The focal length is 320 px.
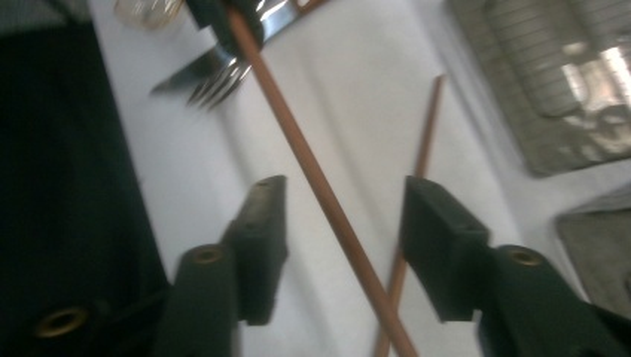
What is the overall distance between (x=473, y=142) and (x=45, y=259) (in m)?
0.287

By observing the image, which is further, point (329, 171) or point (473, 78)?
point (473, 78)

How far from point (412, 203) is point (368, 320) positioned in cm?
12.7

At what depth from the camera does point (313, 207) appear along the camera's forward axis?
0.202 m

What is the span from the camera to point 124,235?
0.205 metres

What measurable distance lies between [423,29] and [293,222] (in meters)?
0.168

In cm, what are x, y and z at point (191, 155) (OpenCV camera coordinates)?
(-7.6, -1.4, 20.0)

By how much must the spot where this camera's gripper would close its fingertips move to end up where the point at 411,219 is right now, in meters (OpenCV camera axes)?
(0.020, 0.006, -0.017)

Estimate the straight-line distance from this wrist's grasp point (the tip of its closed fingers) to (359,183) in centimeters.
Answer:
9.8

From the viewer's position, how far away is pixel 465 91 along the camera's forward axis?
0.749 ft

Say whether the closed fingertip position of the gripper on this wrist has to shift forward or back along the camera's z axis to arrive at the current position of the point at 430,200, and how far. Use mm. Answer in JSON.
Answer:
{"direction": "back", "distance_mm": 27}

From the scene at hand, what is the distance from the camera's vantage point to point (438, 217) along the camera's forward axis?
7.9 centimetres

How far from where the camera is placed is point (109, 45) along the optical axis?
0.206 meters

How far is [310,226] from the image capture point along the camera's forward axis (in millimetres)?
200

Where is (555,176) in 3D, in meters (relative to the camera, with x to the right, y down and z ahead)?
(0.168, -0.001, 0.224)

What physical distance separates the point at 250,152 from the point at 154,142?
5.9 centimetres

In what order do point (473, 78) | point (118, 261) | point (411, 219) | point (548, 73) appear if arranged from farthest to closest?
point (473, 78)
point (118, 261)
point (548, 73)
point (411, 219)

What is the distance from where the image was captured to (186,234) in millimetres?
191

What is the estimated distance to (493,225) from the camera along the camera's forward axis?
213mm

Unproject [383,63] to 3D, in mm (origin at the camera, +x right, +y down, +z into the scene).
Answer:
(48, -80, 226)

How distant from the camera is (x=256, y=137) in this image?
0.676 ft

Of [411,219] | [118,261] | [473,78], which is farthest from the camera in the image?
[473,78]

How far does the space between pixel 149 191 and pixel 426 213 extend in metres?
0.168

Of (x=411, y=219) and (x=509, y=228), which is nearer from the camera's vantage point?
(x=411, y=219)

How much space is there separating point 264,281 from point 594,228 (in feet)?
0.685

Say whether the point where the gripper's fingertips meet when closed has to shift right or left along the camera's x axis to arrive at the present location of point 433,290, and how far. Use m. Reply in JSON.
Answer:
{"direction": "right", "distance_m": 0.021}

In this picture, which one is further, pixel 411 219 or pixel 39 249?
pixel 39 249
